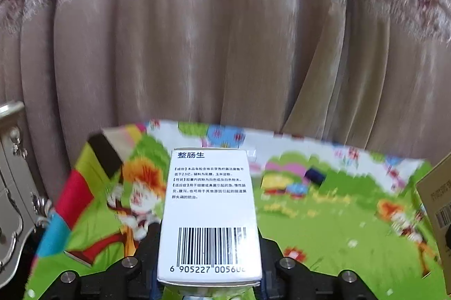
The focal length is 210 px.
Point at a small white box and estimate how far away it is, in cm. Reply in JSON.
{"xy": [209, 247], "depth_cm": 7.8}
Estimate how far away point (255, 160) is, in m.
0.49
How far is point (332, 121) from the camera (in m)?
0.55
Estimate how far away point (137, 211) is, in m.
0.35
